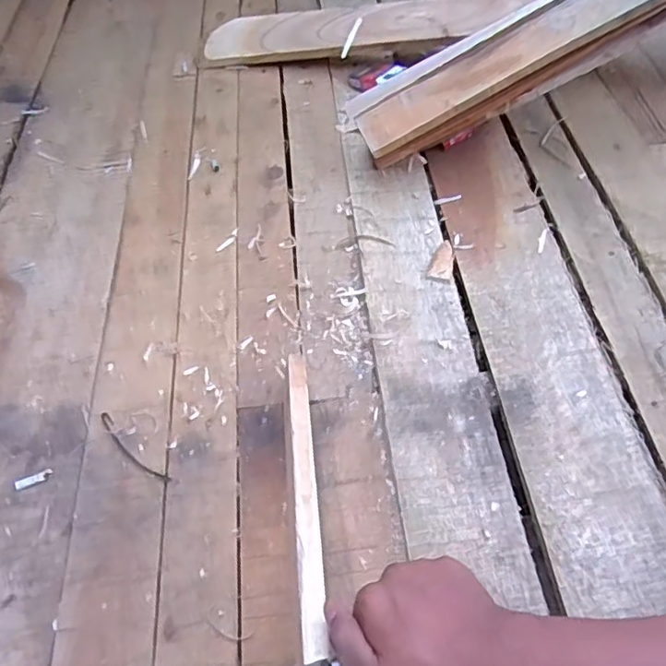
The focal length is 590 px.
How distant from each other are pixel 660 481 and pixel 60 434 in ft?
2.080

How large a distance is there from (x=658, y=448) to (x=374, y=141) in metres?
0.519

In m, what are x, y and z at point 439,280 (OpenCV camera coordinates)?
(0.135, -0.066, 0.746)

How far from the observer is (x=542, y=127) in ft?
2.966

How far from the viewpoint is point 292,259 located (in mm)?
783

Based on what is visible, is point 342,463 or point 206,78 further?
point 206,78

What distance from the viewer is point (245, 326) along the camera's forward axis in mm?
723

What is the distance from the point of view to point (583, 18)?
736 millimetres

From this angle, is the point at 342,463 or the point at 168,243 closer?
the point at 342,463

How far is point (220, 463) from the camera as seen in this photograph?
62.3 cm

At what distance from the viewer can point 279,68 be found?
1063mm

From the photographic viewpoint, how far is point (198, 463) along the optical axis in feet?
2.052

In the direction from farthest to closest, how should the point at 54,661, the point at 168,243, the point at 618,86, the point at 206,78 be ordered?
the point at 206,78, the point at 618,86, the point at 168,243, the point at 54,661

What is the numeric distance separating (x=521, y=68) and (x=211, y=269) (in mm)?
475

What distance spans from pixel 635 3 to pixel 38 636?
3.060 ft

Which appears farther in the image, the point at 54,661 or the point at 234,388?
the point at 234,388

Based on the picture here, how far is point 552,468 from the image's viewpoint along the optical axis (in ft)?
1.965

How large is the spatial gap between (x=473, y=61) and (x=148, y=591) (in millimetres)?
750

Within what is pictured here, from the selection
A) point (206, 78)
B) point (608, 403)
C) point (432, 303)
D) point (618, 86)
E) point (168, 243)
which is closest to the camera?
point (608, 403)

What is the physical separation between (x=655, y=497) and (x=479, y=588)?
0.286 m

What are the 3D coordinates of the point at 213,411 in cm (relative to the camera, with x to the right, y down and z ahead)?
(-13.3, 8.8, 65.8)

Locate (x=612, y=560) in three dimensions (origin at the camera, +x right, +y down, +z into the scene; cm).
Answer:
(25.8, 21.0, 54.6)

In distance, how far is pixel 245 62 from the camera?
3.545 ft
